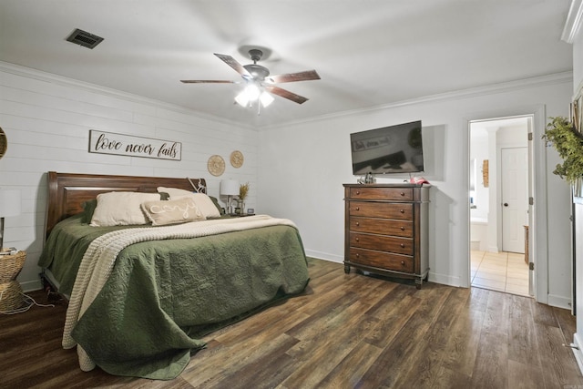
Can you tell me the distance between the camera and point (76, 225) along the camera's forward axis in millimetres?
2848

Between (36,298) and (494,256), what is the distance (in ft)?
21.9

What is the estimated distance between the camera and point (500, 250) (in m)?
5.38

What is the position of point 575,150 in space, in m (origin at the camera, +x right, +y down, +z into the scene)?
(1.78, -0.27, 1.74)

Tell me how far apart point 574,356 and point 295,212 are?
12.3ft

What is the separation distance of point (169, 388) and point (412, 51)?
3.14 metres

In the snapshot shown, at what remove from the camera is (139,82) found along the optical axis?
330 centimetres

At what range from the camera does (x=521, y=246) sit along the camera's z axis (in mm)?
5207

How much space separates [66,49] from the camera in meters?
2.54

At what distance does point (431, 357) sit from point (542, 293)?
195 cm

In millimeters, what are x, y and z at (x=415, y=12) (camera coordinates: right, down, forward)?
(871, -1277, 1940)

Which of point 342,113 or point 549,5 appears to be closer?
point 549,5

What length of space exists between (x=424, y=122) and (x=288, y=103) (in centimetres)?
189

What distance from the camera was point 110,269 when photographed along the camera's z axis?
179 cm

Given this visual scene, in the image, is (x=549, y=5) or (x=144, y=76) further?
(x=144, y=76)

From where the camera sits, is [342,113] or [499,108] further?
[342,113]

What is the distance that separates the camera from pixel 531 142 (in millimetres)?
3082

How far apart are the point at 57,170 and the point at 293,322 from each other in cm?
318

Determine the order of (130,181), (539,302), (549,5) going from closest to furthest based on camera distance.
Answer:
(549,5), (539,302), (130,181)

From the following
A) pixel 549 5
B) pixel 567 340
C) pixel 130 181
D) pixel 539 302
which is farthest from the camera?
pixel 130 181

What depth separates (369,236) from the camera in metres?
3.70

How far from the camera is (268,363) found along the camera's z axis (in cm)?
187

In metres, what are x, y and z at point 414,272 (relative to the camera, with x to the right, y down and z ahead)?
(1.49, 0.94, 3.34)
